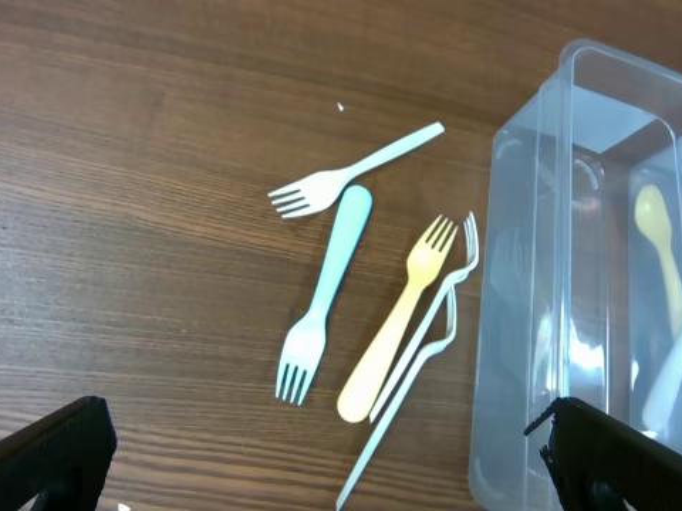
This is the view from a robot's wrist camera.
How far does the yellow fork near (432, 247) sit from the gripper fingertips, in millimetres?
roughly 261 mm

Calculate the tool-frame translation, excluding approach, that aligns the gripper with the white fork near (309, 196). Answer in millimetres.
In gripper coordinates, pointing the fingers straight at the white fork near (309, 196) calls for a shift of 16 mm to the left and 34 mm down.

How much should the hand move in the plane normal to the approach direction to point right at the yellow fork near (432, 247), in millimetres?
The gripper should go 75 mm to the right and 72 mm down.

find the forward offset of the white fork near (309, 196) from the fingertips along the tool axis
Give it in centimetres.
24.3 cm.

